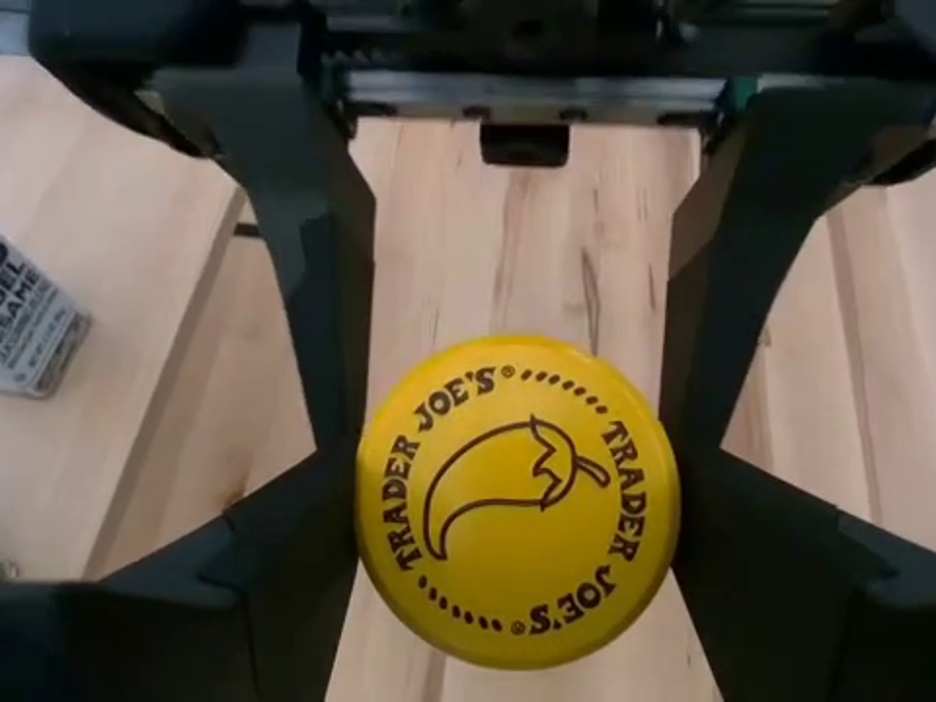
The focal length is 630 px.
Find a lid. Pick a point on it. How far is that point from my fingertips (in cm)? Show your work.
Where the fingertips would meet: at (514, 467), depth ≈ 11.0 cm
Lid: at (517, 488), depth ≈ 9.0 cm
Ahead = object depth − fingertip depth = 9.0 − 11.0 = -2.0 cm
Right of the fingertips ≈ -0.1 cm
Down from the fingertips ≈ 0.0 cm
Straight-line distance = √(ahead² + right² + down²) = √((-2.0)² + (-0.1)² + 0.0²) = 2.0 cm
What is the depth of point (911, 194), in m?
0.45
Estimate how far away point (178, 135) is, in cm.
15.3
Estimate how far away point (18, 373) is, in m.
0.23
